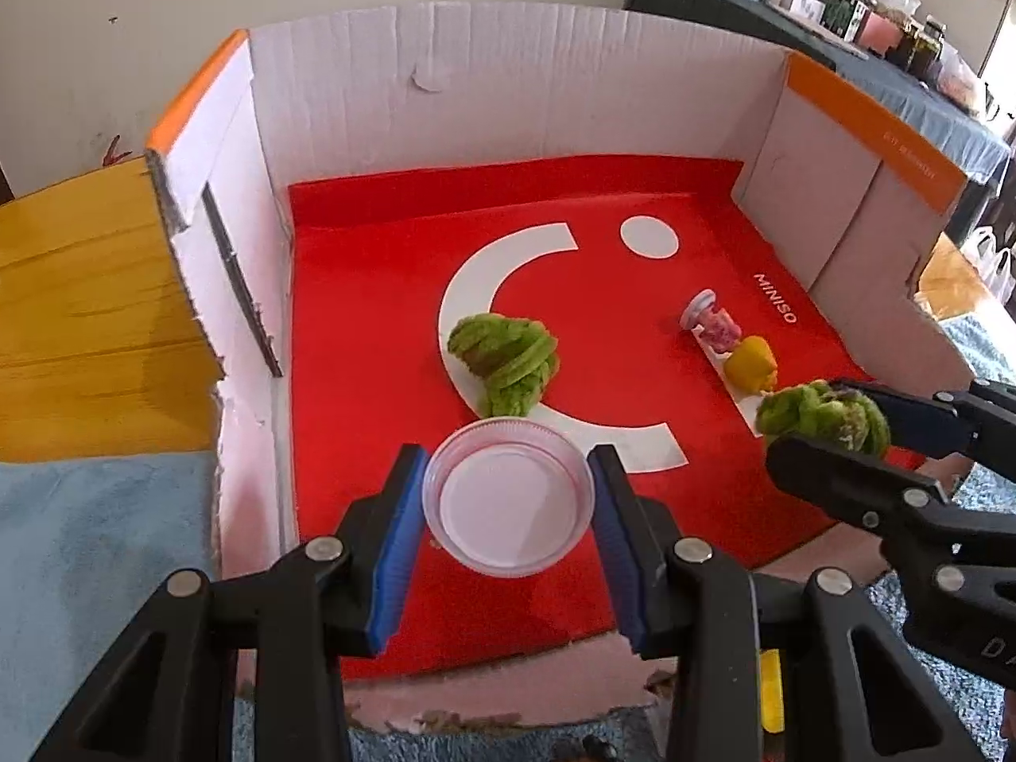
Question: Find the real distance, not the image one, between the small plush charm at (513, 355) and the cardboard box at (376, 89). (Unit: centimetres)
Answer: 12.9 cm

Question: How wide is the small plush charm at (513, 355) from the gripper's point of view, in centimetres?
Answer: 3.0 cm

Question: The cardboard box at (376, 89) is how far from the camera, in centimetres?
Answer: 18.7 cm

